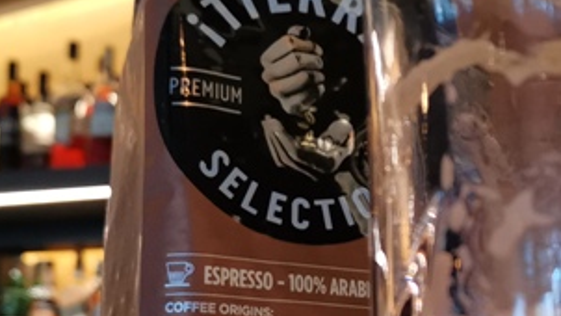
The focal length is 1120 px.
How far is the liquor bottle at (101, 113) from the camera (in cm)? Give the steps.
Endpoints: (109, 46), (96, 166)
Physical size ≈ 31.7 cm
Apparent size = √((109 - 96)² + (166 - 46)²) = 121 px
Depth = focal length × physical size / apparent size = 1120 × 31.7 / 121 = 293.4 cm
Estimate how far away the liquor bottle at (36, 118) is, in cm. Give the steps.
Endpoints: (40, 70), (40, 166)
Physical size ≈ 25.3 cm
Apparent size = 166 - 70 = 96 px
Depth = focal length × physical size / apparent size = 1120 × 25.3 / 96 = 295.2 cm
